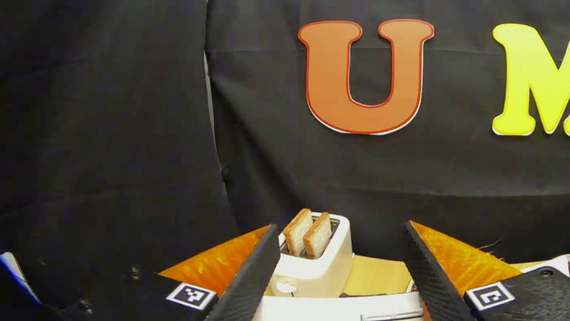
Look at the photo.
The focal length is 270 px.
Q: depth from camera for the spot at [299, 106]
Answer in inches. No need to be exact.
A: 23 in
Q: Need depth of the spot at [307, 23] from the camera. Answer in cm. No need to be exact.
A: 51 cm
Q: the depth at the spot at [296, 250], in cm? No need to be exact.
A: 43 cm
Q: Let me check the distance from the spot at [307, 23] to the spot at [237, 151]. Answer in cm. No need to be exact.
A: 40 cm
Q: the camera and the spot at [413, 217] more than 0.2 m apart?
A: yes
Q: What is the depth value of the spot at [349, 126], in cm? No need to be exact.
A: 54 cm
